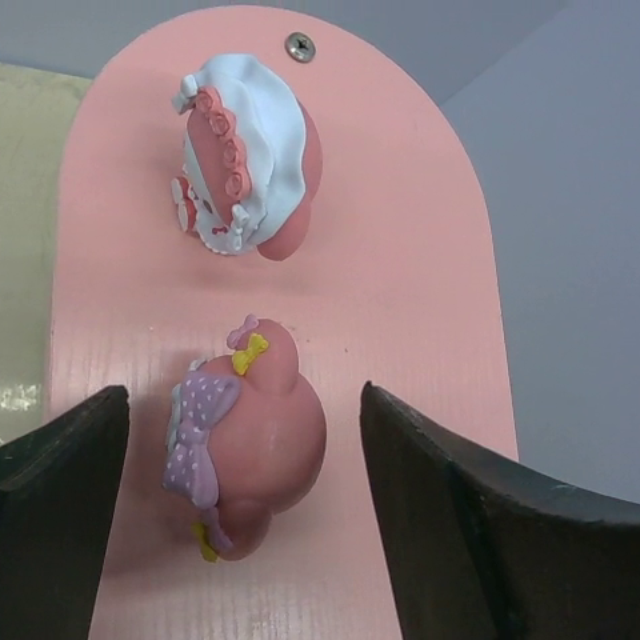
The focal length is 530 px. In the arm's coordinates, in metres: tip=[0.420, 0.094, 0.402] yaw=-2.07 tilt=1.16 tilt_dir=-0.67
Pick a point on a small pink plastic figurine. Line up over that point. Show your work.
Small pink plastic figurine: pixel (246, 430)
Going straight down, the gripper lands at: (241, 391)
Offset right in the picture ≈ -0.010 m
Offset up in the picture ≈ -0.012 m
Picture right, in the arm's axes = (cos(yaw), sin(yaw)) = (cos(-2.07), sin(-2.07)) = (-0.479, -0.878)
Picture up, in the arm's axes = (-sin(yaw), cos(yaw)) = (0.878, -0.479)
Move = offset right * picture right + offset up * picture up = -0.010 * (-0.479, -0.878) + (-0.012) * (0.878, -0.479) = (-0.006, 0.015) m
New position = tip + move = (0.420, 0.094) + (-0.006, 0.015) = (0.414, 0.109) m
Length of the move = sqrt((-0.006)^2 + 0.015^2) = 0.016 m
Lined up already (within 0.02 m)? 0.016 < 0.02, so yes
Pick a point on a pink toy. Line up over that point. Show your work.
Pink toy: pixel (246, 187)
Going straight down, the gripper lands at: (241, 391)
Offset right in the picture ≈ -0.010 m
Offset up in the picture ≈ 0.047 m
Picture right, in the arm's axes = (cos(yaw), sin(yaw)) = (cos(-2.07), sin(-2.07)) = (-0.479, -0.878)
Picture up, in the arm's axes = (-sin(yaw), cos(yaw)) = (0.878, -0.479)
Move = offset right * picture right + offset up * picture up = -0.010 * (-0.479, -0.878) + 0.047 * (0.878, -0.479) = (0.046, -0.014) m
New position = tip + move = (0.420, 0.094) + (0.046, -0.014) = (0.466, 0.080) m
Length of the move = sqrt(0.046^2 + (-0.014)^2) = 0.048 m
Lined up already (within 0.02 m)? 0.048 >= 0.02, so no
